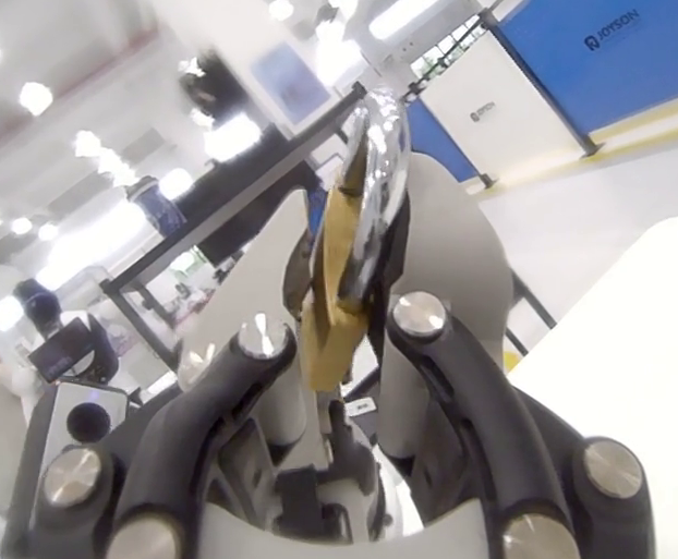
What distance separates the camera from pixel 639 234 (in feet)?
6.855

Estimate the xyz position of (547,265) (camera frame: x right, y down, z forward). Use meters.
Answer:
(1.016, -0.064, 2.552)

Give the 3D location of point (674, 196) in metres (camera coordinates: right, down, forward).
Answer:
(1.391, -0.334, 2.084)

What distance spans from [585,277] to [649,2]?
135.2 cm

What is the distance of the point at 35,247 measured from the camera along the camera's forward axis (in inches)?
272.16

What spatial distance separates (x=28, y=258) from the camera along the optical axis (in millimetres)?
6928

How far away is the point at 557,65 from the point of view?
285.7 cm

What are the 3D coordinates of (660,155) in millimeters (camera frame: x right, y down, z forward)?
(1593, -605, 2469)

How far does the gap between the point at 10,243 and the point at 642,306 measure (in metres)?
7.782

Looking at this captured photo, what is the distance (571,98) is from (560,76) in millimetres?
154

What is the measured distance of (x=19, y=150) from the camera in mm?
5768

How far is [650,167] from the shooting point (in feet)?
8.061

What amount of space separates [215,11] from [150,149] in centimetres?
393.6

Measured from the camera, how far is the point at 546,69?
292.1 centimetres

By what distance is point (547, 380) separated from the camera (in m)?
0.617

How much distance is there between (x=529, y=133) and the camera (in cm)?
336.0

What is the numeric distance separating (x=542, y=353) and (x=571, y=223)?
2.284 m

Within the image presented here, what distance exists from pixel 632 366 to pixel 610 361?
33 millimetres
